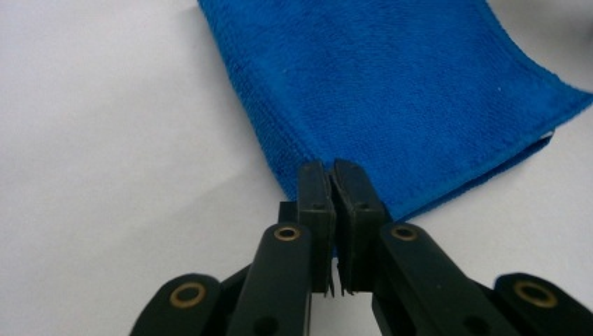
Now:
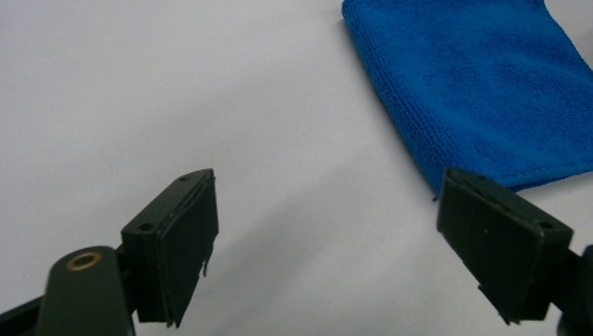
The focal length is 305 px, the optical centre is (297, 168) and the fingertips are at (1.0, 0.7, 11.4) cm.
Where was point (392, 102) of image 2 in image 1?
[249, 110]
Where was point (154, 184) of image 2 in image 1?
out of view
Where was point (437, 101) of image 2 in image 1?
[301, 108]
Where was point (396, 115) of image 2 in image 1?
[257, 126]
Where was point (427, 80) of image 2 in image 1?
[291, 77]
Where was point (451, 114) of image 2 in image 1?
[319, 125]
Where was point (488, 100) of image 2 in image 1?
[366, 100]
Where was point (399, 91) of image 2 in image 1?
[254, 94]
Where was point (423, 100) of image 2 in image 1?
[285, 105]
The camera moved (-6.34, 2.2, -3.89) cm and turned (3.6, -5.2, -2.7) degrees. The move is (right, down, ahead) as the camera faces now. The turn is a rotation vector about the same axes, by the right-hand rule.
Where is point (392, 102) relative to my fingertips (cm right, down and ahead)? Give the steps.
Same point in image 1: (249, 110)
Lens distortion: small
With the camera's turn undone = (249, 110) rotated by (-3.6, 5.2, 2.7) degrees = (280, 129)
Shift in x = 280 - 392 = -112 px
Pixels from centre = 280 - 297 = -17 px
Depth = (focal length · move right - pixels from centre · move ahead) / shift = (305 · (-6.34) - (-17) · (-3.89)) / (-112) = (-1933.7 - 66.13) / (-112) = -1999.83 / (-112) = 17.9 cm
Right of the camera = (x - centre x) · depth / focal length = (392 - 297) · 17.9 / 305 = 5.6 cm
Down from the camera = (y - centre y) · depth / focal length = (102 - 168) · 17.9 / 305 = -3.9 cm
Offset = (right, down, depth) - fingertips = (5.6, -3.9, 17.9) - (1.0, 0.7, 11.4) = (4.6, -4.6, 6.5) cm
Would the fingertips close on that exact spot? no
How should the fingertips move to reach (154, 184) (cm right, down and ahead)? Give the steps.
Same point in image 1: out of view, so can't triangulate
Depth ≈ 14.8 cm
Right of the camera = (x - centre x) · depth / focal length = (154 - 297) · 14.8 / 305 = -6.9 cm
Down from the camera = (y - centre y) · depth / focal length = (184 - 168) · 14.8 / 305 = 0.8 cm
Offset = (right, down, depth) - fingertips = (-6.9, 0.8, 14.8) - (1.0, 0.7, 11.4) = (-7.9, 0.1, 3.4) cm
Would the fingertips close on that exact spot? no
